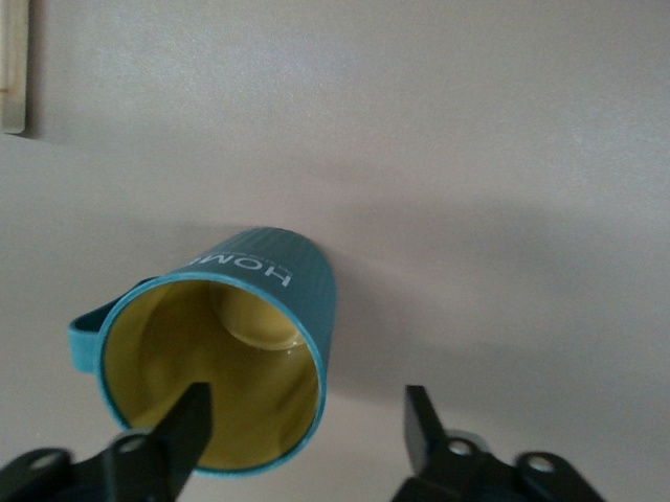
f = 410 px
| the cup at (x=225, y=350) depth | 22 centimeters |
| range to the point at (x=125, y=380) | 15 centimeters |
| the cup at (x=225, y=350) to the point at (x=622, y=52) dist | 25 centimeters |
| camera range to the point at (x=46, y=312) | 25 centimeters |
| depth reading for the point at (x=356, y=234) | 22 centimeters |
| the point at (x=543, y=88) depth value | 20 centimeters |
| the point at (x=418, y=73) distance to camera | 20 centimeters |
| real distance the point at (x=543, y=88) to the point at (x=125, y=380) | 23 centimeters |
